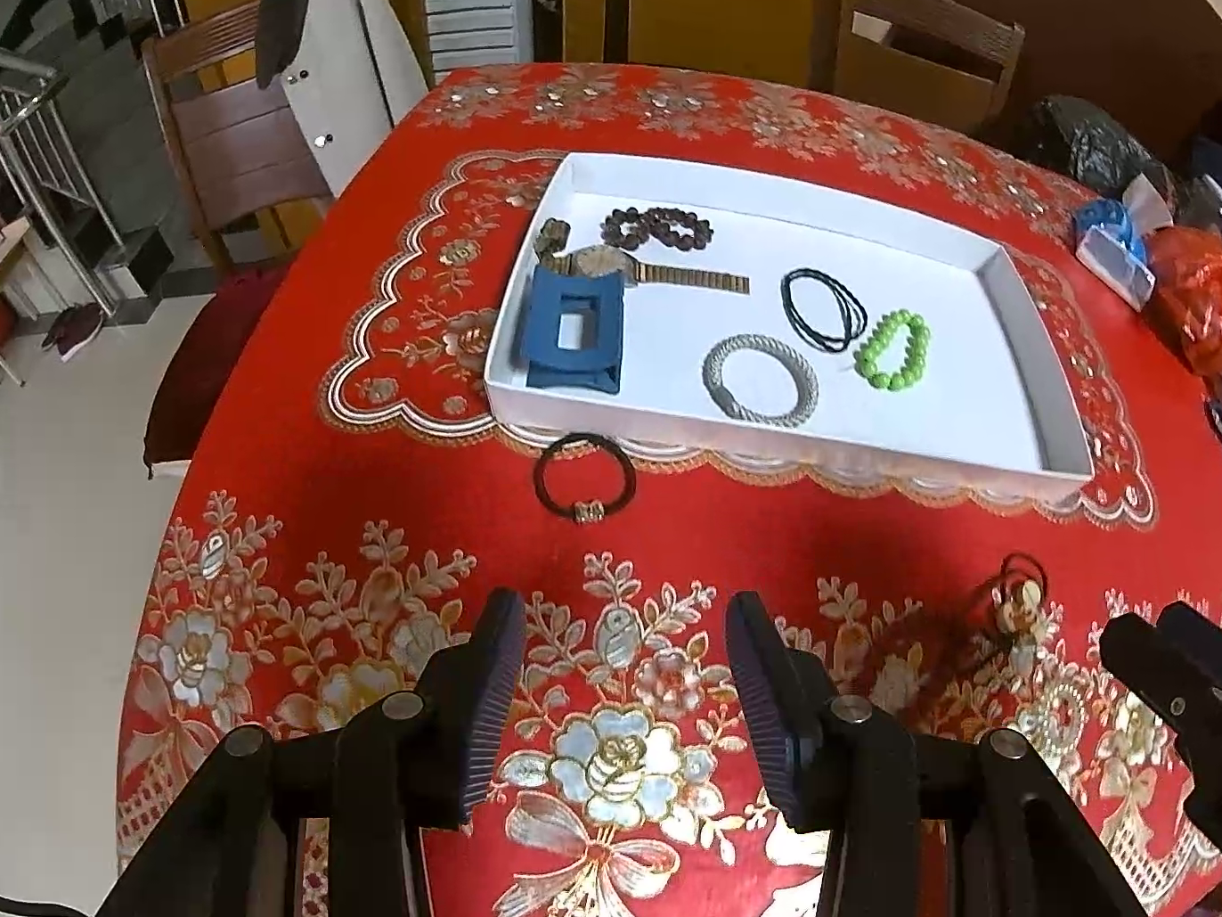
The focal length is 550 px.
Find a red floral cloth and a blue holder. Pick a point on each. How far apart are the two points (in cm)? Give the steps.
Red floral cloth: pixel (627, 891), depth ≈ 16.9 cm
Blue holder: pixel (558, 296), depth ≈ 26.7 cm
Offset across the image ≈ 25.4 cm
Depth offset = 26.7 − 16.9 = 9.8 cm
Total distance = √(offset across the image² + depth offset²) = √(25.4² + 9.8²) = 27.2 cm
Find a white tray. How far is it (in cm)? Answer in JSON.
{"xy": [988, 421], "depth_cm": 28.0}
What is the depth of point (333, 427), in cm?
25.8
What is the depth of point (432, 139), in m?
0.402
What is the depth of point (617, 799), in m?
0.187
